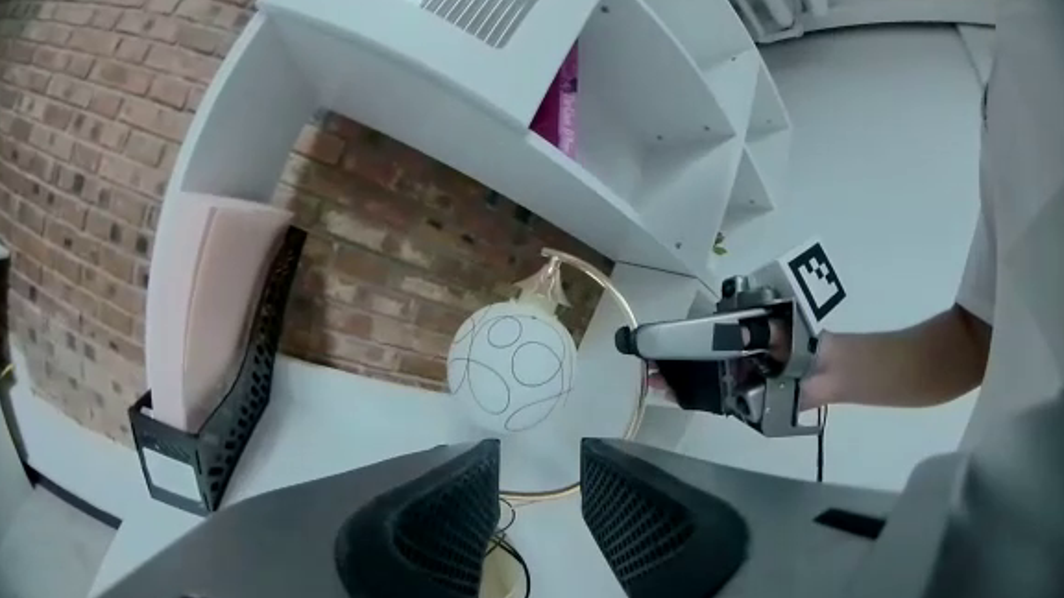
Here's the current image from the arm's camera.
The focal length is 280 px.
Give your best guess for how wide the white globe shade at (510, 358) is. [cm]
Something like 11.5cm.
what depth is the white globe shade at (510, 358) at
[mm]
227mm from the camera.
